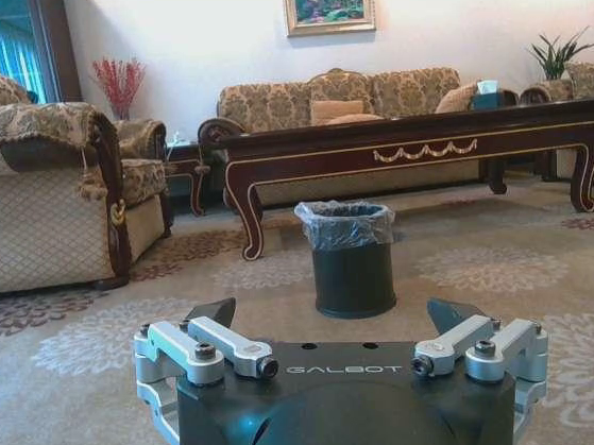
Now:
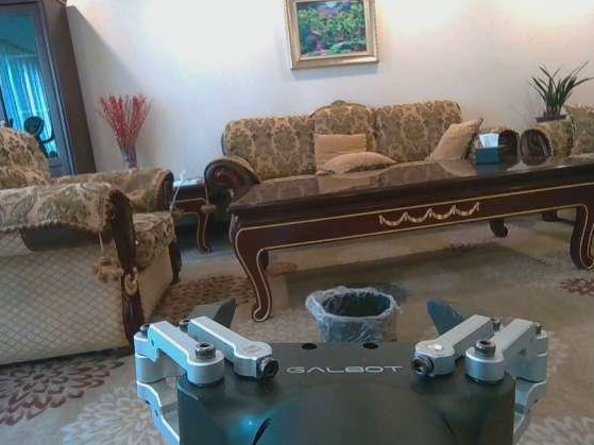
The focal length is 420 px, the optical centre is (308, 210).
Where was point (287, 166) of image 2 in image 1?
hidden
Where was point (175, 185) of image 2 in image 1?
[169, 145]
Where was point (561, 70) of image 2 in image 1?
[561, 38]
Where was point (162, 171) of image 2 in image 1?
[153, 121]
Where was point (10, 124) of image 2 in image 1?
hidden
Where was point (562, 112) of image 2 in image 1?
[562, 77]
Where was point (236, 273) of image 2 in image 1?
[230, 228]
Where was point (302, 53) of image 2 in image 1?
[298, 20]
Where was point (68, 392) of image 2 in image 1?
[50, 316]
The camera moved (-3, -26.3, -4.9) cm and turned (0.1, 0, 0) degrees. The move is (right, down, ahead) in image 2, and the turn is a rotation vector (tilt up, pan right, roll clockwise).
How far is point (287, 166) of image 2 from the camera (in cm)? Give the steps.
Match in image 1: hidden, so can't triangulate
Estimated depth ≈ 347.9 cm
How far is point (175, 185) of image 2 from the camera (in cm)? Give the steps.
Match in image 1: (169, 145)
Lens distortion: small
With the camera's turn undone = (169, 145) rotated by (-0.1, 0, 0) degrees = (169, 146)
Shift in y = 146 - 185 = -39 px
Pixels from centre = 146 - 210 = -64 px
Depth = (focal length × move down - pixels from centre × move ahead) / shift = (420 × (-26.3) - (-64) × (-4.9)) / (-39) = (-11046 - 313.6) / (-39) = -11359.6 / (-39) = 291.3 cm
